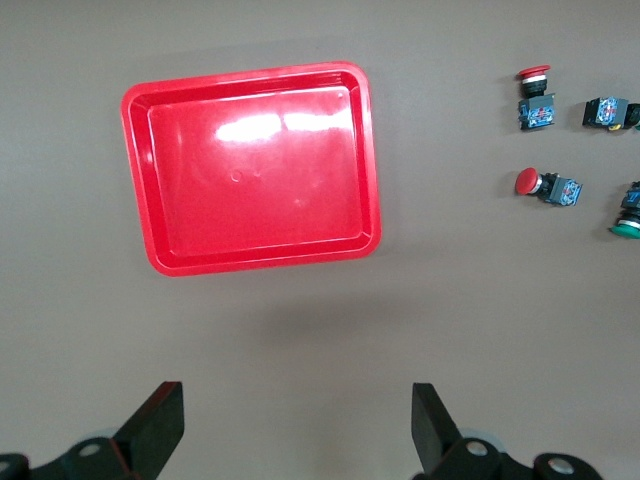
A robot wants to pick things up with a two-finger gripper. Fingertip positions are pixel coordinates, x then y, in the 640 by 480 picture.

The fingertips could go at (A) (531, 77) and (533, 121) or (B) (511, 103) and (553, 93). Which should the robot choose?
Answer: B

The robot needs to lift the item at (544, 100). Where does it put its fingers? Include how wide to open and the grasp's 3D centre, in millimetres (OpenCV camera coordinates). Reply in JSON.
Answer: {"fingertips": [[512, 100], [551, 89]], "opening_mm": 55, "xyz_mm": [287, -206, 529]}

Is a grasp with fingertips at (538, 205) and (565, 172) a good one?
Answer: Yes

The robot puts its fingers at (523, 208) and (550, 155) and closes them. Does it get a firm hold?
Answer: Yes

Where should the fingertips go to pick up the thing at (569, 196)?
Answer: [[537, 207], [552, 166]]

